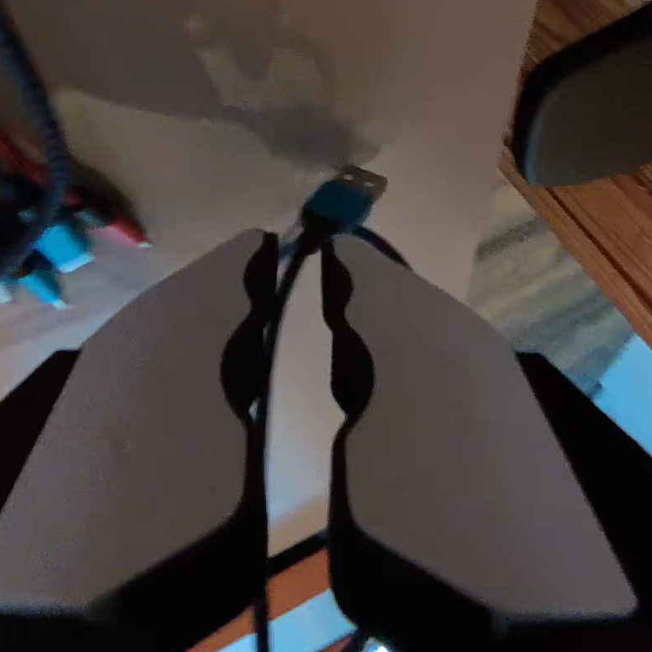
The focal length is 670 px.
Q1. How far would I have to move to get from the spot at pixel (538, 421) to the spot at pixel (317, 333) in a straight line? In centimetres, please. Just the number.
A1. 17.4

Q2. what is distance of the spot at pixel (209, 288) to the camera
In centimetres, please. Just the number.
A2. 10.7

Q3. Compute the depth of the spot at pixel (317, 333) in camera coordinates. In centimetres, please. Just the number.
A3. 25.6

Q4. In this picture, how far from the camera is the spot at pixel (46, 21)? In centimetres, please. Just the number.
A4. 10.5

Q5. Length of the straight line joining the spot at pixel (71, 4) and the spot at pixel (46, 21)? In centimetres, please. Just the number.
A5. 0.5

Q6. Which of the spot at pixel (538, 421) and the spot at pixel (238, 24) is the camera farther from?
A6. spot at pixel (238, 24)

